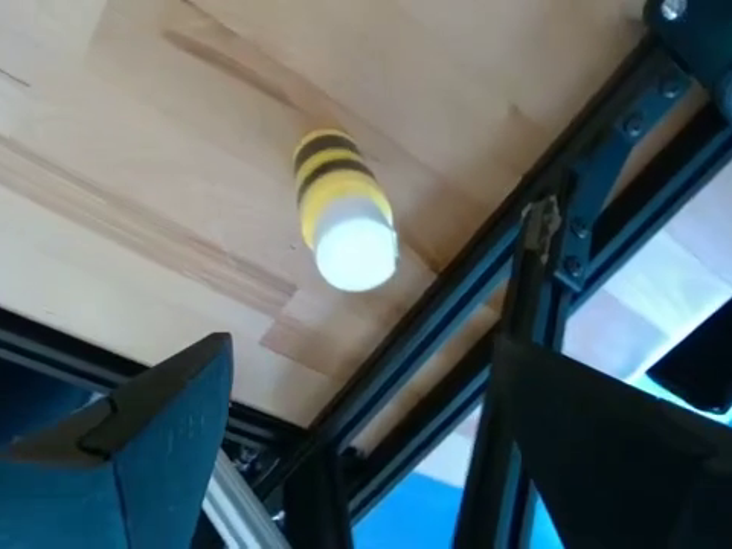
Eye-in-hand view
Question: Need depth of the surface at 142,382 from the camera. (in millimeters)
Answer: It's roughly 76 millimeters from the lens.

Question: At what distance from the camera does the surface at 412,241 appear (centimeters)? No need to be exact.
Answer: 27 centimeters from the camera.

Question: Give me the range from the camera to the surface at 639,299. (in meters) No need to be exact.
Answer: Around 0.33 meters.

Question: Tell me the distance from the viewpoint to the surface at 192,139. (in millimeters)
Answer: The camera is 225 millimeters from the surface at 192,139.

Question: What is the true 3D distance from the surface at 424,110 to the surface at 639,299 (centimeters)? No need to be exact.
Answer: It comes to 19 centimeters.

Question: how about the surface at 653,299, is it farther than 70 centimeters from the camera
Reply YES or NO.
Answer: NO.

